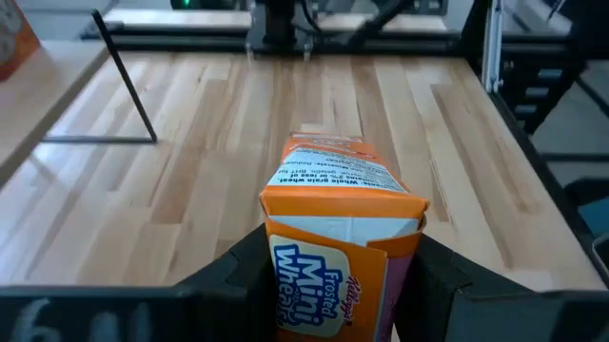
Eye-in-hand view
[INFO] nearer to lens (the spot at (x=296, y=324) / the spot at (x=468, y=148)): spot at (x=296, y=324)
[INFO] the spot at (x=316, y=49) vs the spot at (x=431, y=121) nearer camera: spot at (x=431, y=121)
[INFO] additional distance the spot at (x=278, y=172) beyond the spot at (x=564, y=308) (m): 0.046
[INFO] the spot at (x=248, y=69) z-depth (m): 0.561
